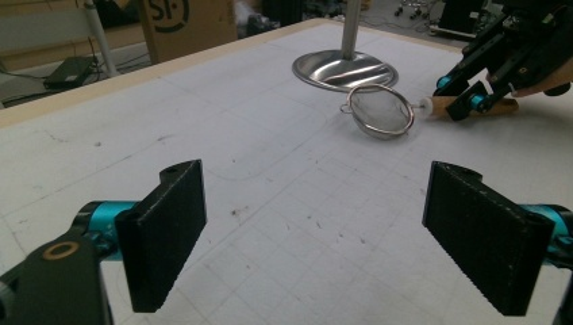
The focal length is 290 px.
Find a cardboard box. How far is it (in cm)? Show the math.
Location: (189, 26)
Edge pixels: (143, 32), (234, 20)
Apparent span = √((234 − 143)² + (32 − 20)²) = 92 px
True span ≈ 52.8 cm
Distance = focal length × true span / apparent span = 290 × 52.8 / 92 = 166.4 cm
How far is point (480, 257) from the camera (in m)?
0.076
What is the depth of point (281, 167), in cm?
24.9
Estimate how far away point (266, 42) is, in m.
0.504
